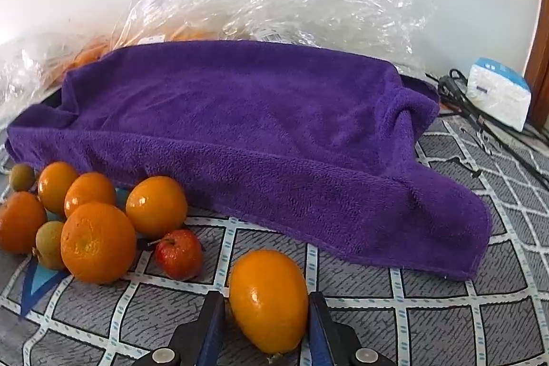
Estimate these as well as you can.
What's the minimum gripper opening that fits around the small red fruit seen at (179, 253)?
0.022 m.
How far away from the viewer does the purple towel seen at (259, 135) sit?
0.199 m.
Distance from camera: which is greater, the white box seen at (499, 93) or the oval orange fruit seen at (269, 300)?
The white box.
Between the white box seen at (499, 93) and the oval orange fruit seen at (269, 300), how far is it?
0.367 m.
